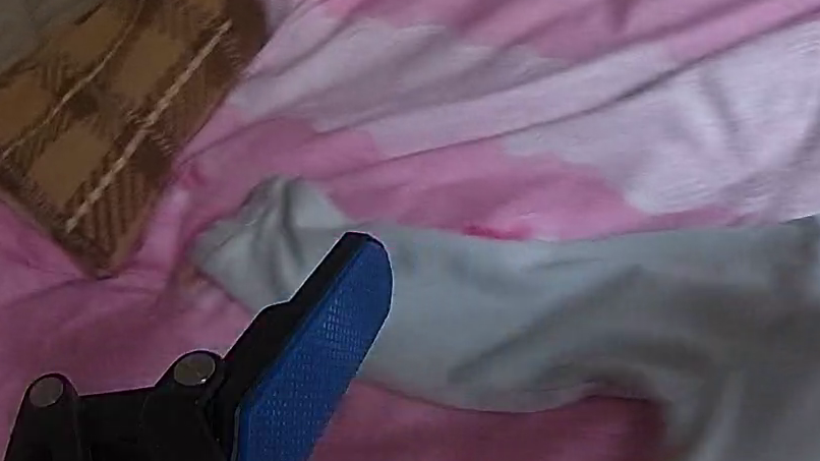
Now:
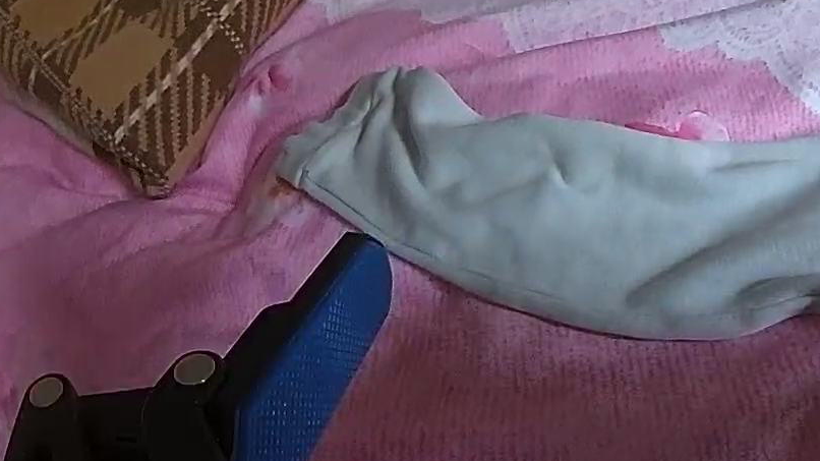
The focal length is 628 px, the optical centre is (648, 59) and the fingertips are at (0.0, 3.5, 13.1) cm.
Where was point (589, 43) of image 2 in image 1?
[447, 149]
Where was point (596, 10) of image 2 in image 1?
[458, 117]
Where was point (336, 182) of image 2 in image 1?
[235, 274]
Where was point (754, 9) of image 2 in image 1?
[594, 113]
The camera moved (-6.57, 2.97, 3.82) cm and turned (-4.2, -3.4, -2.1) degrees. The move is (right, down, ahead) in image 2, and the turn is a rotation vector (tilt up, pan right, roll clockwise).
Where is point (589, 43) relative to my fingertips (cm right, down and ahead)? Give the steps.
In image 1: (447, 149)
Lens distortion: too large to triangulate
Depth by eye ≈ 30.4 cm
Right of the camera = (x − centre x) × depth ÷ focal length = (589 − 648) × 30.4 ÷ 628 = -2.9 cm
Down from the camera = (y − centre y) × depth ÷ focal length = (43 − 59) × 30.4 ÷ 628 = -0.8 cm
Offset = (right, down, depth) − fingertips = (-2.9, -0.8, 30.4) − (0.0, 3.5, 13.1) = (-2.9, -4.3, 17.3) cm
Between the fingers? no
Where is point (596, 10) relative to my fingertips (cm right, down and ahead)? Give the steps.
In image 1: (458, 117)
Lens distortion: too large to triangulate
Depth by eye ≈ 32.6 cm
Right of the camera = (x − centre x) × depth ÷ focal length = (596 − 648) × 32.6 ÷ 628 = -2.7 cm
Down from the camera = (y − centre y) × depth ÷ focal length = (10 − 59) × 32.6 ÷ 628 = -2.5 cm
Offset = (right, down, depth) − fingertips = (-2.7, -2.5, 32.6) − (0.0, 3.5, 13.1) = (-2.7, -6.0, 19.5) cm
Between the fingers? no
